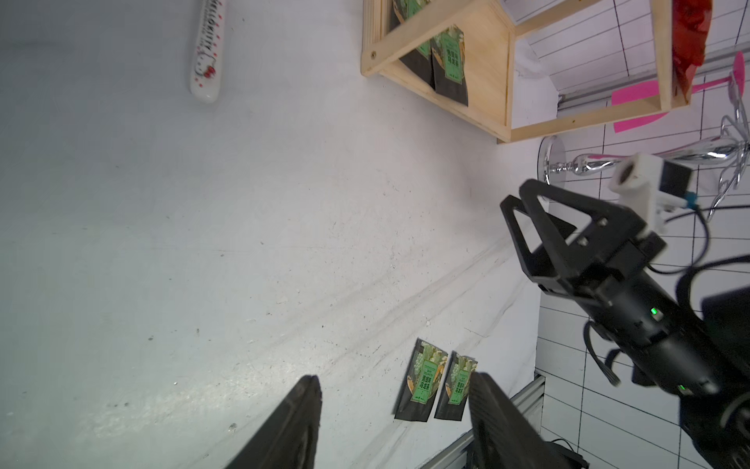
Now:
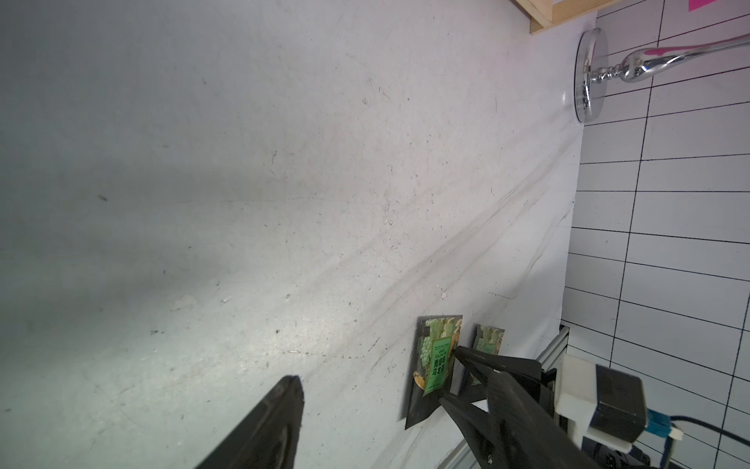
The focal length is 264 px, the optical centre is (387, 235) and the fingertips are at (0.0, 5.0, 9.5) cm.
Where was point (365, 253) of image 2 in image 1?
[377, 285]
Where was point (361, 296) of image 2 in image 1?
[371, 313]
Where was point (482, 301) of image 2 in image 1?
[458, 333]
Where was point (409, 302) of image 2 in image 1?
[402, 323]
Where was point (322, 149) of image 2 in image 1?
[358, 221]
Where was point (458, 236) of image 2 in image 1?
[440, 280]
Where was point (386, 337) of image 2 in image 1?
[385, 346]
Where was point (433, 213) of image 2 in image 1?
[423, 263]
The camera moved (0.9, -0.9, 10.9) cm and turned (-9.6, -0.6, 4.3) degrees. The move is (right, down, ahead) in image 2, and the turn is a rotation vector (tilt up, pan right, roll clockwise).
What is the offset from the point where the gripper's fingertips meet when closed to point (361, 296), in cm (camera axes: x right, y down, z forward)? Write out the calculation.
In image 1: (371, 313)
Lens distortion: small, but non-square pixels can throw off triangulation
Estimated depth ≈ 18.8 cm
Right of the camera ≈ -1.9 cm
Down from the camera ≈ 4.1 cm
Offset = (right, down, depth) - fingertips = (-1.9, 4.1, 18.8) - (0.0, 5.0, 9.5) = (-1.9, -0.9, 9.3) cm
Between the fingers? no
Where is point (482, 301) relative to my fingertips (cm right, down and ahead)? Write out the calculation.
In image 1: (458, 333)
Lens distortion: small, but non-square pixels can throw off triangulation
Estimated depth ≈ 31.8 cm
Right of the camera ≈ 11.4 cm
Down from the camera ≈ 7.4 cm
Offset = (right, down, depth) - fingertips = (11.4, 7.4, 31.8) - (0.0, 5.0, 9.5) = (11.4, 2.4, 22.3) cm
Between the fingers? no
